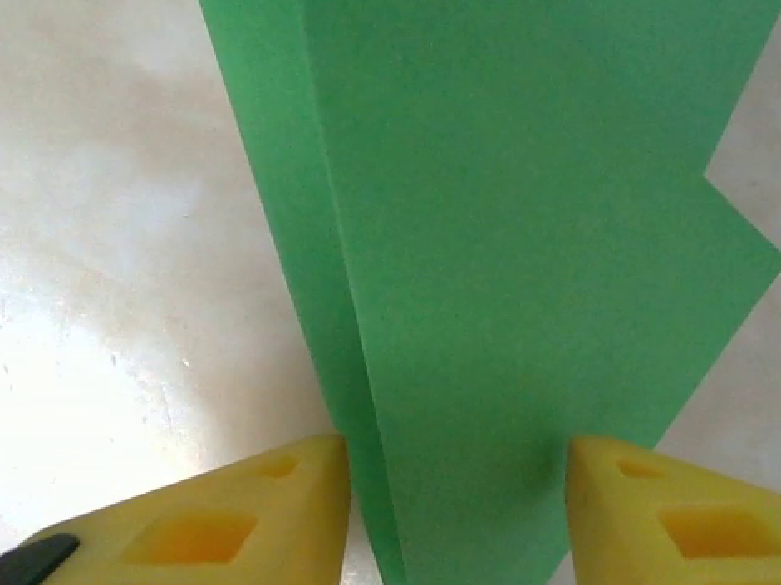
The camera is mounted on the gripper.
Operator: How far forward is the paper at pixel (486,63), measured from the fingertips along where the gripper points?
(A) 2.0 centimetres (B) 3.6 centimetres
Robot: A
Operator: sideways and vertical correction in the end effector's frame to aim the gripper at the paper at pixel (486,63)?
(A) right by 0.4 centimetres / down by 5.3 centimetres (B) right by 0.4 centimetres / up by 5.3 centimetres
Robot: B
